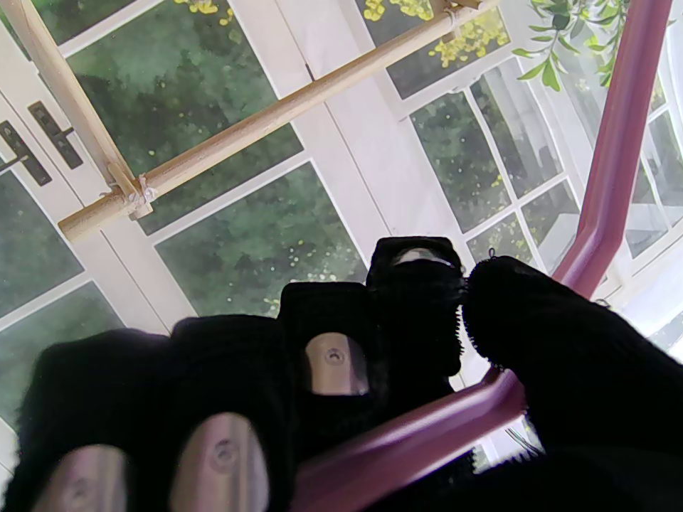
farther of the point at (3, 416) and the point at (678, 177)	point at (678, 177)
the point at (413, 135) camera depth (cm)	52
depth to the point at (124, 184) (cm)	22
